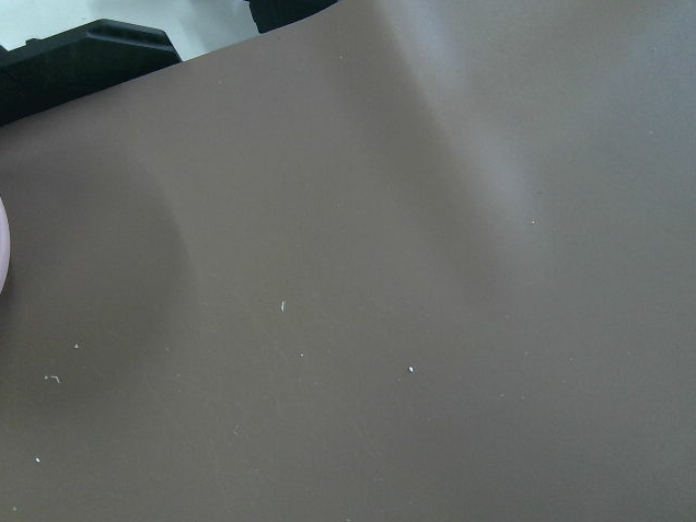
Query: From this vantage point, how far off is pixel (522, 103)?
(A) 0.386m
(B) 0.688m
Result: A
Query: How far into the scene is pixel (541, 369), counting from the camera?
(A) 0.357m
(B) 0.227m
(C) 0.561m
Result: A
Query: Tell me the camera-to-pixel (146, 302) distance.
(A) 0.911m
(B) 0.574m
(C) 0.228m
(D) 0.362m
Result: D
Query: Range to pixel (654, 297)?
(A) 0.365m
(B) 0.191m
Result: A
